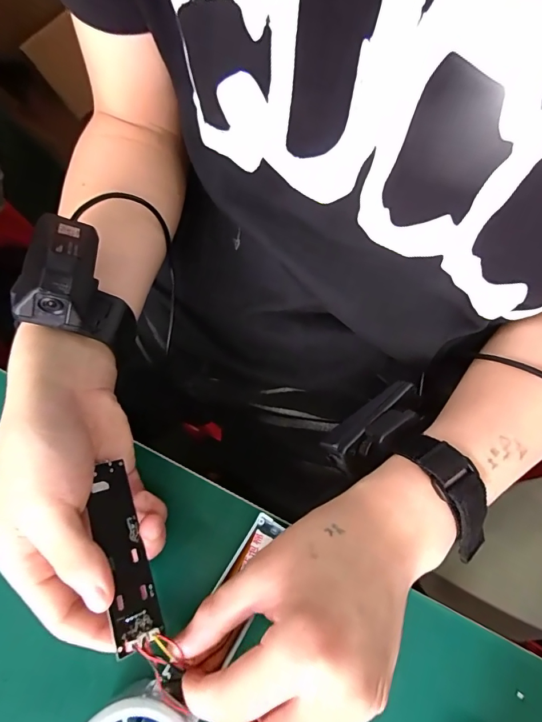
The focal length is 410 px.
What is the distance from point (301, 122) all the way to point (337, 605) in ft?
0.829

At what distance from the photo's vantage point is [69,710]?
0.224m

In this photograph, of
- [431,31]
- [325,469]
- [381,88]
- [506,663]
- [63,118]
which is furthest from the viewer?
[63,118]

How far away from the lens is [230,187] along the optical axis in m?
0.310

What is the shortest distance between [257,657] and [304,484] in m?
0.183

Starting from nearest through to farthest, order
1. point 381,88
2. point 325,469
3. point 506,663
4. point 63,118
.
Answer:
point 381,88
point 506,663
point 325,469
point 63,118

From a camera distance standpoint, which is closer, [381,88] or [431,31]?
[431,31]

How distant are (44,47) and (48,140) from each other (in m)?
0.211

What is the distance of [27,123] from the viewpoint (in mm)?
1040

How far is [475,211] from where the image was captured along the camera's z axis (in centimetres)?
24.1

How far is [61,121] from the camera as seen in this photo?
1.133 m

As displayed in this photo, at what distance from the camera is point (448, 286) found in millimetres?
289

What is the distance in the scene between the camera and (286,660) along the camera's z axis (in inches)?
6.29

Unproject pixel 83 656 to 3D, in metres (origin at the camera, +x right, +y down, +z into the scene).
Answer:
(-0.107, 0.168, 0.235)

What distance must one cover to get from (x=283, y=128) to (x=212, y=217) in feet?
0.407

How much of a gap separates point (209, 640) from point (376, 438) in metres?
0.135

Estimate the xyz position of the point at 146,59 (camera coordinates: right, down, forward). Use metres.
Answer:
(-0.078, -0.190, 0.260)

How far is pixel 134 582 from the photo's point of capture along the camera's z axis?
20.8 cm

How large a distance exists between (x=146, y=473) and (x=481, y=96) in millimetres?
267

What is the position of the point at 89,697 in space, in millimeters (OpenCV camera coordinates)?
(-100, 185, 227)

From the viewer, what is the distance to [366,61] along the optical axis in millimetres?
199

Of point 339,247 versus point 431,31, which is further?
point 339,247

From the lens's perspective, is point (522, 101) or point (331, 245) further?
point (331, 245)
